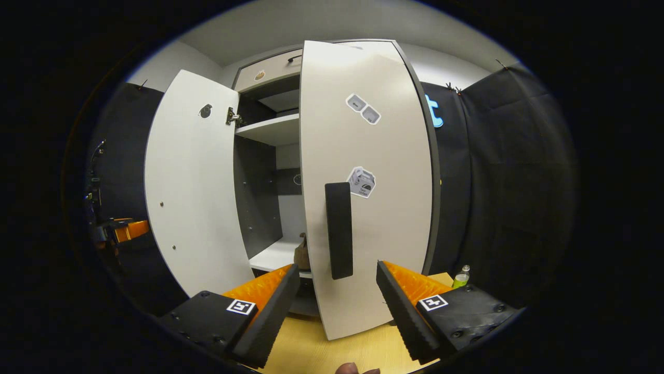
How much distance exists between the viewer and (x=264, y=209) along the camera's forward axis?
567 millimetres

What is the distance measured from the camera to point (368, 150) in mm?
278

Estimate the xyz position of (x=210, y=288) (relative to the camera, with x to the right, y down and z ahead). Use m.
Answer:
(-0.290, 0.271, 0.243)

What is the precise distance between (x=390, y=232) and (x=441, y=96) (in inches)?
49.13

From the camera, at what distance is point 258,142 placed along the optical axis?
533mm

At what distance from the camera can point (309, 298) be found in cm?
46.7

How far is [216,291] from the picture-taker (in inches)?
10.09

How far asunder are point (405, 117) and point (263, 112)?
49.7 centimetres

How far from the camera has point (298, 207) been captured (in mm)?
675

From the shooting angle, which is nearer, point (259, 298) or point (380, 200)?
point (259, 298)

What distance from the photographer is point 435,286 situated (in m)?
0.077

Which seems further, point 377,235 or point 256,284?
point 377,235

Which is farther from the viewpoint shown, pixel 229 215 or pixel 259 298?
pixel 229 215

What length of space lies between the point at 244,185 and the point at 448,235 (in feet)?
3.943

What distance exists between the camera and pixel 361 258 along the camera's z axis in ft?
0.926

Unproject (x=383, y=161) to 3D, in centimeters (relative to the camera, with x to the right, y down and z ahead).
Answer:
(9.2, -5.1, 28.2)

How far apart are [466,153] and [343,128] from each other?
3.526 ft
